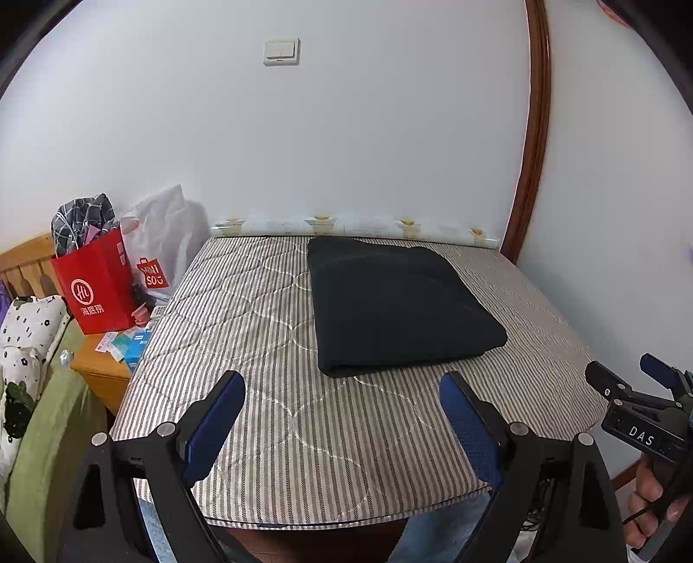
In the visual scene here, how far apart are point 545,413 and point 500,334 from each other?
0.158m

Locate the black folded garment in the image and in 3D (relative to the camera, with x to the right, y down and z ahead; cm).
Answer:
(399, 303), at (8.8, 0.5, 40.5)

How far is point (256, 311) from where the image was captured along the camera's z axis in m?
0.455

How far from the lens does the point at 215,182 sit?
632 millimetres

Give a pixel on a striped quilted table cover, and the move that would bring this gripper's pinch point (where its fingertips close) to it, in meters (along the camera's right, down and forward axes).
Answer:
(277, 328), offset (-0.103, 0.011, 0.292)

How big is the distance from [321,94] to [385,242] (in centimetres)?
45.0

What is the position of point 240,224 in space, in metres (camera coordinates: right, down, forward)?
(-0.273, -0.205, 0.670)

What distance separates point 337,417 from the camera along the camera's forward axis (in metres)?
0.305

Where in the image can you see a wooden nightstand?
[101, 372]

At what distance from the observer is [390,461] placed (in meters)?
0.260

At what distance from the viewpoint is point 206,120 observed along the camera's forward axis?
0.525m

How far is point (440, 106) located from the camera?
57.4 centimetres

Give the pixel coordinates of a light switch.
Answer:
(282, 52)

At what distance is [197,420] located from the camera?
72 millimetres

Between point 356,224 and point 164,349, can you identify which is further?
point 356,224

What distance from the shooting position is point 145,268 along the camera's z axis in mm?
592

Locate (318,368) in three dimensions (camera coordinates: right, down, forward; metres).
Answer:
(-0.030, 0.088, 0.339)

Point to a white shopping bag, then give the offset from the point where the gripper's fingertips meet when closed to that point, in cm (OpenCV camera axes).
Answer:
[162, 242], offset (-46.9, -18.7, 44.8)

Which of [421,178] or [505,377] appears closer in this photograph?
[505,377]

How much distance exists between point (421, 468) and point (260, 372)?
242 mm

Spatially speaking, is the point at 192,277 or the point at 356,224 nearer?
the point at 192,277

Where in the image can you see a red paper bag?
(98, 285)

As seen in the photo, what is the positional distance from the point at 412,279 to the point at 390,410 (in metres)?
0.226
